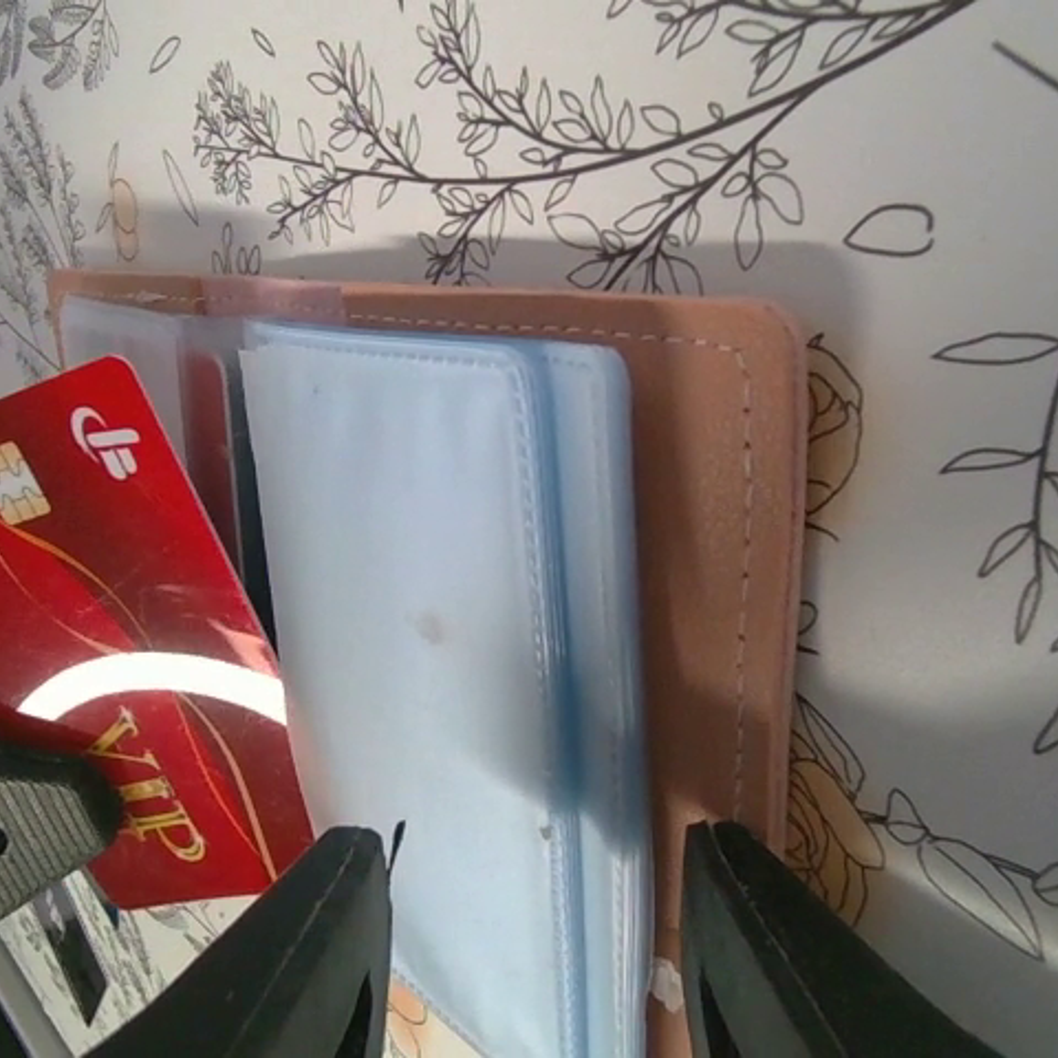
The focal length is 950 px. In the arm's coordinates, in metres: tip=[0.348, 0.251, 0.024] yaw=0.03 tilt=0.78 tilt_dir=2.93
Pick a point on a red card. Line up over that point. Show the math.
Red card: at (27, 508)
Where the gripper would land: (583, 851)
Error right in the picture ≈ -0.083 m
Error up in the picture ≈ 0.029 m
Picture right, in the arm's axes = (cos(yaw), sin(yaw)) = (cos(0.03), sin(0.03)) = (1.000, 0.030)
Picture up, in the arm's axes = (-sin(yaw), cos(yaw)) = (-0.030, 1.000)
Move = error right * picture right + error up * picture up = -0.083 * (1.000, 0.030) + 0.029 * (-0.030, 1.000) = (-0.084, 0.027) m
New position = tip + move = (0.348, 0.251) + (-0.084, 0.027) = (0.264, 0.278) m
Length of the move = sqrt((-0.084)^2 + 0.027^2) = 0.088 m
Lined up before the move (within 0.02 m)? 0.088 >= 0.02, so no
